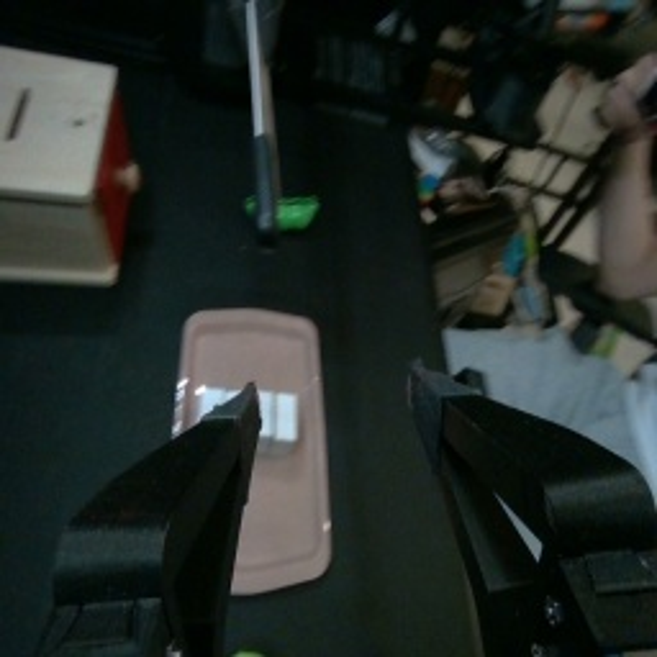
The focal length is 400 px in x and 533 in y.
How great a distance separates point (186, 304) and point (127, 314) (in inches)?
2.50

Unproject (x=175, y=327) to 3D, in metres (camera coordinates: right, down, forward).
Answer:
(-0.174, -0.005, 0.456)

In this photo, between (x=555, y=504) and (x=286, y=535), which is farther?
(x=286, y=535)

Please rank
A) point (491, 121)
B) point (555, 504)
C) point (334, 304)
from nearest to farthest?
1. point (555, 504)
2. point (334, 304)
3. point (491, 121)

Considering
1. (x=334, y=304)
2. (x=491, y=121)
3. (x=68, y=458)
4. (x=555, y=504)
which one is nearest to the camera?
(x=555, y=504)

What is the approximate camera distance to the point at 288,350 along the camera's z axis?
476 mm

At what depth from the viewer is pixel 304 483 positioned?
16.46 inches

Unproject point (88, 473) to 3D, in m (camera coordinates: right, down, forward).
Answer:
(-0.226, 0.100, 0.375)

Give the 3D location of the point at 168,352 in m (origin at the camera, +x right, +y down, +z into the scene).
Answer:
(-0.177, 0.017, 0.442)

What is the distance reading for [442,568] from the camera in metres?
0.418

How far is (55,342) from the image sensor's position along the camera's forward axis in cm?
41.7

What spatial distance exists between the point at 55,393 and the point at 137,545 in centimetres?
40.6

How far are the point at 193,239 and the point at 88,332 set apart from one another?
0.147m

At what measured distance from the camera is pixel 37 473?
14.39 inches

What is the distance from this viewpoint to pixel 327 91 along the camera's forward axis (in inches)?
26.47

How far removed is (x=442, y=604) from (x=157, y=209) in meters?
0.480

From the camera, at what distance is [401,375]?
49.9cm

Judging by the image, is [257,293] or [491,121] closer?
[257,293]

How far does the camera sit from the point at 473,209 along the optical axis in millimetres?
951

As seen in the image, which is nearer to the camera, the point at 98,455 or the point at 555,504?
the point at 555,504

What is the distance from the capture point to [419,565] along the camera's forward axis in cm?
41.4

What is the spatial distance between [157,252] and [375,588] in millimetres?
378

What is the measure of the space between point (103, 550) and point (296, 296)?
445mm
